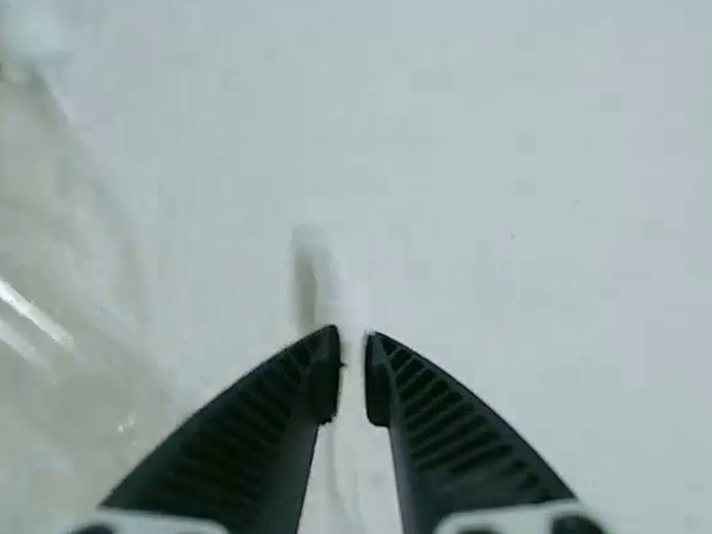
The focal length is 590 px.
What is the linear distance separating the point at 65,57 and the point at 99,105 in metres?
0.020

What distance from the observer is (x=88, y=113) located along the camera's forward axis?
22.0 cm

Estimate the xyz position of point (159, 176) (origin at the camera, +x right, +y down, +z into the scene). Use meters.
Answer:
(-0.075, -0.034, 0.229)

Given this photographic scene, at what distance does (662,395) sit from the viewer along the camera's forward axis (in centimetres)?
32.6

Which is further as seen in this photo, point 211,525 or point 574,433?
point 574,433

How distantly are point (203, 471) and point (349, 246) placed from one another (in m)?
0.170

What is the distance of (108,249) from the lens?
8.72 inches

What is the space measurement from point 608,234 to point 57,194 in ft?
0.841

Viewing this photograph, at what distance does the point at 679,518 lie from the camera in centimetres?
33.4

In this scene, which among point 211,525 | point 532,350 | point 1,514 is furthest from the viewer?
point 532,350

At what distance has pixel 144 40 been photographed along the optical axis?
8.96 inches

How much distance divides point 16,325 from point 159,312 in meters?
0.046

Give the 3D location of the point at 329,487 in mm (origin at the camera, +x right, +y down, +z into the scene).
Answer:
(-11, 94, 254)

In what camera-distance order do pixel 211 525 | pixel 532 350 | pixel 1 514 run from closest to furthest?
pixel 211 525
pixel 1 514
pixel 532 350

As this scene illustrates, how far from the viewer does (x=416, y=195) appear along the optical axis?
10.50 inches

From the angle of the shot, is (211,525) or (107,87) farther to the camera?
(107,87)

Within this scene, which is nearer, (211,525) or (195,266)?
(211,525)

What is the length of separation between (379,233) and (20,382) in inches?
5.73

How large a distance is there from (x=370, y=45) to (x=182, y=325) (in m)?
0.144

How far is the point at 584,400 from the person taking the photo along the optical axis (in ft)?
1.004

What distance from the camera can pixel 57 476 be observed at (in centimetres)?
21.5

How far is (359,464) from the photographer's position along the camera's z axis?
259 millimetres

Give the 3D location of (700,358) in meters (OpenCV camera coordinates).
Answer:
(0.199, 0.053, 0.337)
